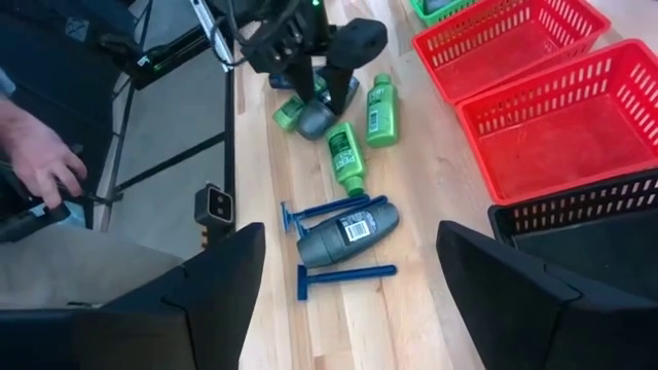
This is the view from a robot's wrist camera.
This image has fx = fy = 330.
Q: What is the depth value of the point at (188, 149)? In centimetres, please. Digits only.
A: 204.3
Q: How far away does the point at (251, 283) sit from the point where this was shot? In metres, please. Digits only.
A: 0.091
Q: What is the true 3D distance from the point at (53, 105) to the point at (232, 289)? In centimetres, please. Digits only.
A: 280.1
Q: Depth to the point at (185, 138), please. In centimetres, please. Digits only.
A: 211.4
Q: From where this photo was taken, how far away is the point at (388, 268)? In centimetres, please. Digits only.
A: 34.1
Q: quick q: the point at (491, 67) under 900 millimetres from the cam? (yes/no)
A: yes
